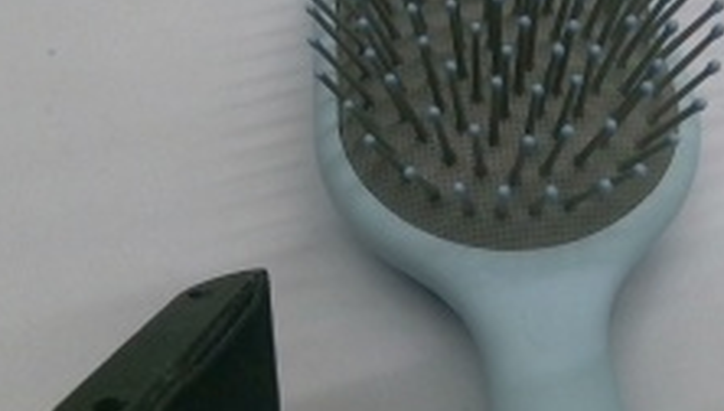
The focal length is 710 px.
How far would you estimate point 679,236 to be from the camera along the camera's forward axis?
0.435 feet

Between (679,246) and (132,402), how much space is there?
10.6cm

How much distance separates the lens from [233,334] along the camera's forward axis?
0.083 meters

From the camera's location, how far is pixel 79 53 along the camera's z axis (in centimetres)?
17.7

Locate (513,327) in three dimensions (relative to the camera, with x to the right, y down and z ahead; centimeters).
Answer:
(2.1, 1.7, 9.4)

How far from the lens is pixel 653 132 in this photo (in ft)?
0.323

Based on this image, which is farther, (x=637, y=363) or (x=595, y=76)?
(x=637, y=363)

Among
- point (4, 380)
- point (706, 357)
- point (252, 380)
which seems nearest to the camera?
point (252, 380)

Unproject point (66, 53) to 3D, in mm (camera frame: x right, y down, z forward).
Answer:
(-66, -34, 177)

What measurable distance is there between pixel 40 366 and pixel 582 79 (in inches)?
4.41

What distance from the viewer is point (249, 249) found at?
14.7 cm

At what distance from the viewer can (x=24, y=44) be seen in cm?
18.0

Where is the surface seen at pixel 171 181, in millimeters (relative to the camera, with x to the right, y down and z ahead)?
(-39, -5, 157)

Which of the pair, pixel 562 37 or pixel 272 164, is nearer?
pixel 562 37

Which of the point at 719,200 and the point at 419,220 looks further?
the point at 719,200

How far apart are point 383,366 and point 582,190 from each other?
0.053 metres

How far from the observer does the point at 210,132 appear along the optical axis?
0.161 m

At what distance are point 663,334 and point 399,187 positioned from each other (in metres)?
0.060

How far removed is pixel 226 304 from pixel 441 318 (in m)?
0.058

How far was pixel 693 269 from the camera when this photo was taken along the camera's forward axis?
12.9 centimetres

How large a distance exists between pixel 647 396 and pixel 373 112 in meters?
0.070

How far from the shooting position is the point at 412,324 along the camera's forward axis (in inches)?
5.27

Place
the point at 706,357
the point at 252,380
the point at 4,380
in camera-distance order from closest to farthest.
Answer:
the point at 252,380 → the point at 706,357 → the point at 4,380
